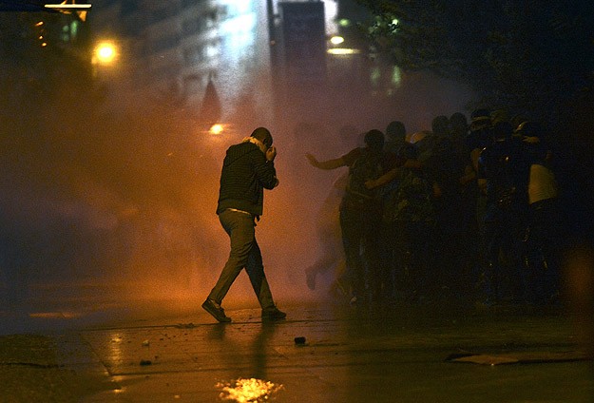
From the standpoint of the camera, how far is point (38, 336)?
11750 millimetres

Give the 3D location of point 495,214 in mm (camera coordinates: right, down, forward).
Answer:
(1931, 125, 14109)

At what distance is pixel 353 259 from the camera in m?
14.9

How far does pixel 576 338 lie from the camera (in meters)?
10.7

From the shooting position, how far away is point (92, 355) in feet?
33.8

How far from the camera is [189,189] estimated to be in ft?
87.8

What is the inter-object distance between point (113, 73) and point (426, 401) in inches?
1352

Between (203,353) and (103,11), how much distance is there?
46768 mm

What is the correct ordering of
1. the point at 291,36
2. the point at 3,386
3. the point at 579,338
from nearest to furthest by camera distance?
the point at 3,386 < the point at 579,338 < the point at 291,36

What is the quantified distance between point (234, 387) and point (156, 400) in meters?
0.58

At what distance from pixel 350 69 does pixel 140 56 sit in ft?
24.3

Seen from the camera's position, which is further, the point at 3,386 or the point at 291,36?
the point at 291,36

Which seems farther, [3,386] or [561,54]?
[561,54]

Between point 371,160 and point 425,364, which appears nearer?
point 425,364

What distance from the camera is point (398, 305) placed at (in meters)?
14.2

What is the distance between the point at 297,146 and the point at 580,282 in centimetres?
432

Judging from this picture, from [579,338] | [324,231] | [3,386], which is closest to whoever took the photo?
[3,386]

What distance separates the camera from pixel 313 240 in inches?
866

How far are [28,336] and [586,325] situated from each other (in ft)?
14.7

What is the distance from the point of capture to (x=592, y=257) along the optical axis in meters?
15.3

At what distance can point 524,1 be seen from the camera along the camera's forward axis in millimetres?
16469

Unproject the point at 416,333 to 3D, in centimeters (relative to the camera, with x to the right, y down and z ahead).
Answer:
(93, 103, 1130)

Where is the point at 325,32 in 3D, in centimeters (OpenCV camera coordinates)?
(67, -396, 3403)
